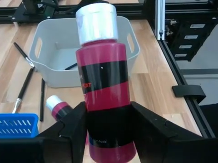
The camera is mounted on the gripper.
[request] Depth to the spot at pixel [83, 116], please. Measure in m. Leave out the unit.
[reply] 0.08
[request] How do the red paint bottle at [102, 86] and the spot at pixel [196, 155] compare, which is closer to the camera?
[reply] spot at pixel [196, 155]
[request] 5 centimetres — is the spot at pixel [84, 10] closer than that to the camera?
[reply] no
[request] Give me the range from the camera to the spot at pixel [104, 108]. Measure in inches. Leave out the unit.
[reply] 3
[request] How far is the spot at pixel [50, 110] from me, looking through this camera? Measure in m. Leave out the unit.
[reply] 0.25
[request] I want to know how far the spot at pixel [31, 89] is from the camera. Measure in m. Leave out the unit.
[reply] 0.30
